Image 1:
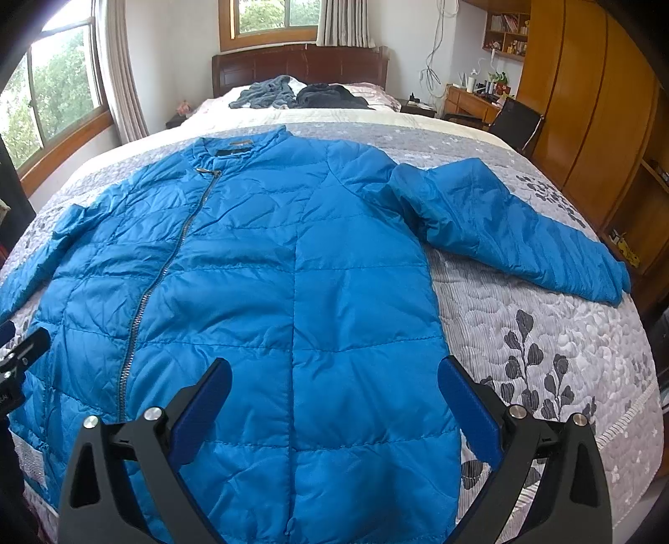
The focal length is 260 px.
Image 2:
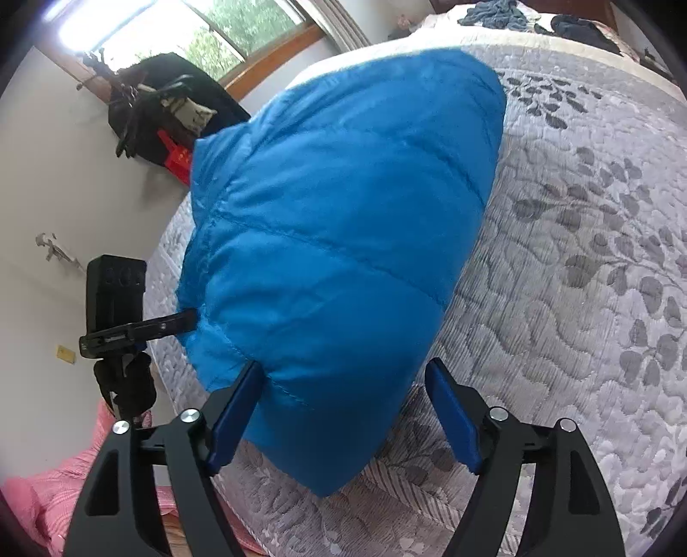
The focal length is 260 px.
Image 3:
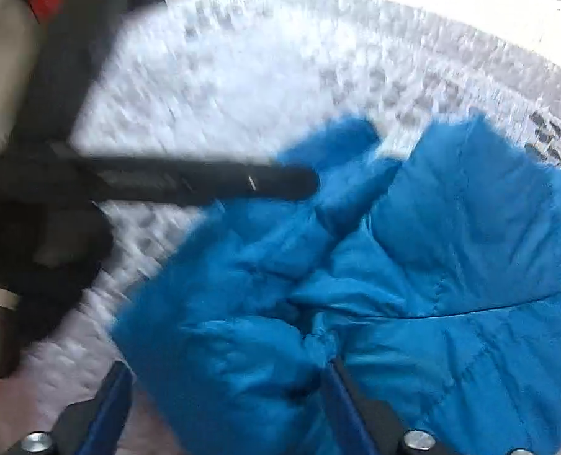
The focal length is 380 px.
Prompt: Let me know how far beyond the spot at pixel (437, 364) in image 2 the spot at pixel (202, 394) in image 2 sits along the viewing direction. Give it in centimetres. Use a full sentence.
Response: Seen from the camera, the spot at pixel (202, 394) in image 2 lies further off than the spot at pixel (437, 364) in image 2 by about 15.1 cm.

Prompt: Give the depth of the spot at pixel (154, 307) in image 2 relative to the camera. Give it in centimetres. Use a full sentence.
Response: The spot at pixel (154, 307) in image 2 has a depth from the camera of 42.4 cm.

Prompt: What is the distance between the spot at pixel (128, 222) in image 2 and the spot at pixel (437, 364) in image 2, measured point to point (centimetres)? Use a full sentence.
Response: From the spot at pixel (128, 222) in image 2 to the spot at pixel (437, 364) in image 2 it is 149.7 cm.

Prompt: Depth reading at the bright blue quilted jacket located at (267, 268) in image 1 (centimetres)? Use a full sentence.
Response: The z-distance from the camera to the bright blue quilted jacket located at (267, 268) in image 1 is 19.2 cm.

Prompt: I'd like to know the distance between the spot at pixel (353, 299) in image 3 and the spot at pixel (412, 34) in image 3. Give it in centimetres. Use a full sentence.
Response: Going straight from the spot at pixel (353, 299) in image 3 to the spot at pixel (412, 34) in image 3 covers 43.1 cm.

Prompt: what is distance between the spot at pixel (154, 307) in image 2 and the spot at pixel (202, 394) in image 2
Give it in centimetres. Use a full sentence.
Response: Taking depth into account, the spot at pixel (154, 307) in image 2 and the spot at pixel (202, 394) in image 2 are 28.2 cm apart.

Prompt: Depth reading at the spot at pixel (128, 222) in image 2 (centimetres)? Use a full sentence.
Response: Looking through the camera, the spot at pixel (128, 222) in image 2 is about 99.2 cm away.

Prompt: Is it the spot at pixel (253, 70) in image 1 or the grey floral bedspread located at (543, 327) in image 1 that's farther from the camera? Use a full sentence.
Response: Of the spot at pixel (253, 70) in image 1 and the grey floral bedspread located at (543, 327) in image 1, the one sitting further away is the spot at pixel (253, 70) in image 1.

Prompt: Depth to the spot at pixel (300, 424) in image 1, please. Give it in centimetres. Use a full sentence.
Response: From where the picture was taken, the spot at pixel (300, 424) in image 1 is about 12.2 cm away.

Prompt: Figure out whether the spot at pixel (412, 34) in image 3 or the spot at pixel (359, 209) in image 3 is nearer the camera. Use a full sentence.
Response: From the camera's viewpoint, the closer of the spot at pixel (359, 209) in image 3 and the spot at pixel (412, 34) in image 3 is the spot at pixel (359, 209) in image 3.

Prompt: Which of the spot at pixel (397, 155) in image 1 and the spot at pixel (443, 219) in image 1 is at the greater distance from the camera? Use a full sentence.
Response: Measured from the camera, the farther of the spot at pixel (397, 155) in image 1 and the spot at pixel (443, 219) in image 1 is the spot at pixel (397, 155) in image 1.

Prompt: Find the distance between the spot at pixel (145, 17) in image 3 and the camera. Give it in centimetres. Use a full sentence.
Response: The camera sees the spot at pixel (145, 17) in image 3 at a depth of 63.6 cm.

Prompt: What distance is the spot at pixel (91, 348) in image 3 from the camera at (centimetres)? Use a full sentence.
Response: The camera is separated from the spot at pixel (91, 348) in image 3 by 26.6 cm.

